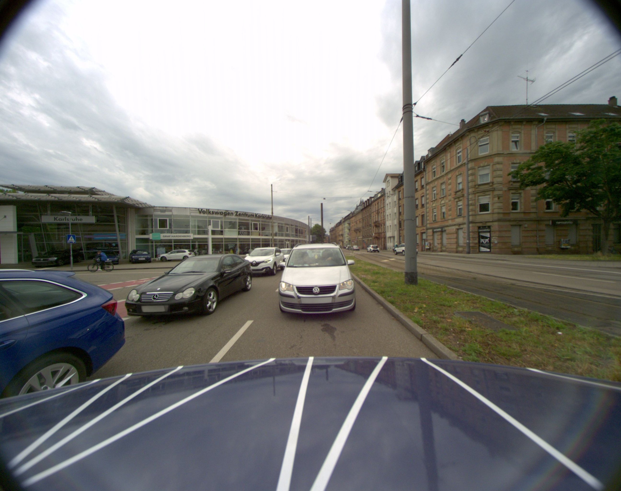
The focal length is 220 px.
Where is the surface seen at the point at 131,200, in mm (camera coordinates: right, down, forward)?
(-20156, -5304, 24408)

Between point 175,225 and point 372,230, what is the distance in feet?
179

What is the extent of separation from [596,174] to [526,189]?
9.94m

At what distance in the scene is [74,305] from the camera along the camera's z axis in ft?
7.80

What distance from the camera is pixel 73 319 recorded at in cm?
228

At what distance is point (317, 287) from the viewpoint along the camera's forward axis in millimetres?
4469

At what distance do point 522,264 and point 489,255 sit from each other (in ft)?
28.9

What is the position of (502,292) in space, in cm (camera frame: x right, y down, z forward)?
(627, 145, 715)

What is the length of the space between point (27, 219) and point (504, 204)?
55.4 meters

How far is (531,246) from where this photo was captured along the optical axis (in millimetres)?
25117

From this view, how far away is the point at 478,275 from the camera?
1096 centimetres

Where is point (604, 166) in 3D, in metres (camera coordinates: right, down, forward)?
(20.97, -5.83, 15.60)

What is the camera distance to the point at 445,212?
33.3m

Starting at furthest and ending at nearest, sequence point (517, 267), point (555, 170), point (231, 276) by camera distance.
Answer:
point (555, 170), point (517, 267), point (231, 276)

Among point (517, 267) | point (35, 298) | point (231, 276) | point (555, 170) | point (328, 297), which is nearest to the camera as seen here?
point (35, 298)

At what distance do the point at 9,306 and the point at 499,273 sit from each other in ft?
52.3

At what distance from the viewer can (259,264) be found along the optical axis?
11.3 m

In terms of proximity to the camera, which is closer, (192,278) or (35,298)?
(35,298)

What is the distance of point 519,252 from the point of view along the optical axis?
82.9 ft

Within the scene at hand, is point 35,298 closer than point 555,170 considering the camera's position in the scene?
Yes

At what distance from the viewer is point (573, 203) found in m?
18.4

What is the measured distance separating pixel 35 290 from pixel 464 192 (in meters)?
35.2
